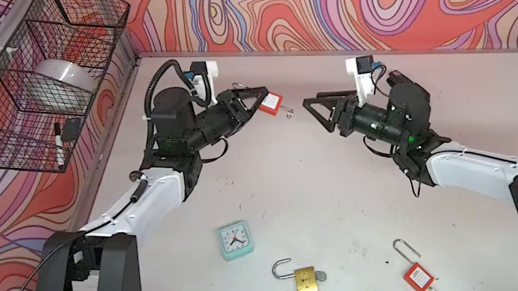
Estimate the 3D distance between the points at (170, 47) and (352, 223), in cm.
74.2
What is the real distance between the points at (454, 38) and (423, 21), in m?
0.13
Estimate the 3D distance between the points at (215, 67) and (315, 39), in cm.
51.3
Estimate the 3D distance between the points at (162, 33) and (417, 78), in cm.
73.6
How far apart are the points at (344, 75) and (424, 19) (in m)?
0.53
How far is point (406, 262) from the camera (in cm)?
85.0
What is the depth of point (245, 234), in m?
0.86
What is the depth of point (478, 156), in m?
0.61
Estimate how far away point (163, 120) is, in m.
0.64
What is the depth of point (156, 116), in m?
0.64
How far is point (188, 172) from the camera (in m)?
0.66
